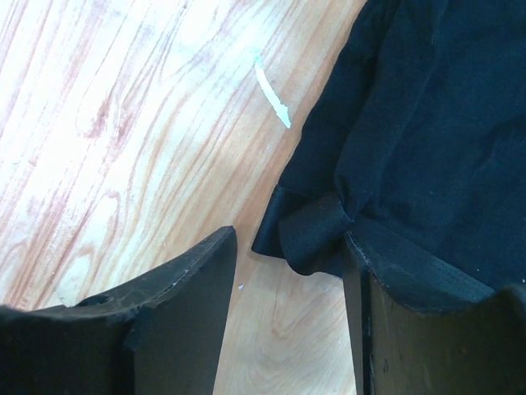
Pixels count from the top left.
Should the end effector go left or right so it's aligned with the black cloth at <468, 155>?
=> right
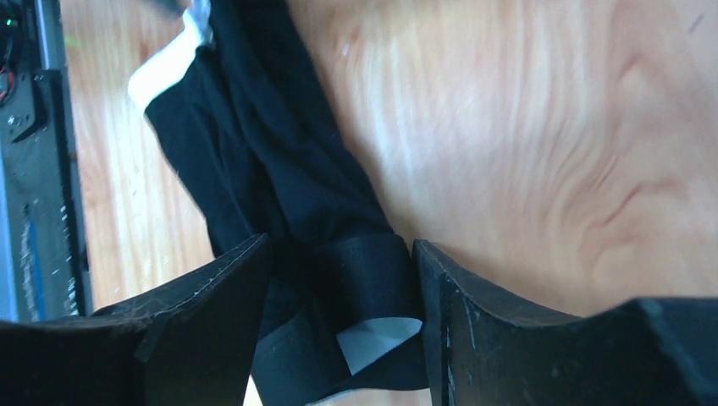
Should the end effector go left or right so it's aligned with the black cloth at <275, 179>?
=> left
